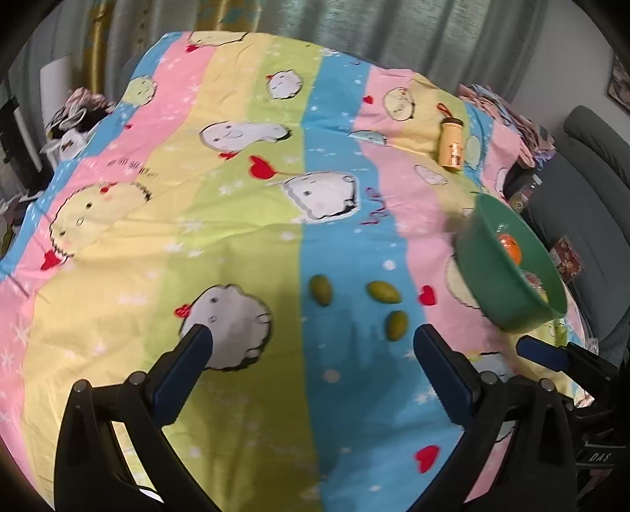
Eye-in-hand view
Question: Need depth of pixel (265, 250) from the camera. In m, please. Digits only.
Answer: 0.222

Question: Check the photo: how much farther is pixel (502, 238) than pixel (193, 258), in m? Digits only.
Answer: 0.081

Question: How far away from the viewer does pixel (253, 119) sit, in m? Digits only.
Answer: 0.448

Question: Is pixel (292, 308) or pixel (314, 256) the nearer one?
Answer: pixel (292, 308)

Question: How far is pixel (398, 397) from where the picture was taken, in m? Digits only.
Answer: 0.158

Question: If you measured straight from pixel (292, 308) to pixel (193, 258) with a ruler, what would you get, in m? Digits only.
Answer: 0.099

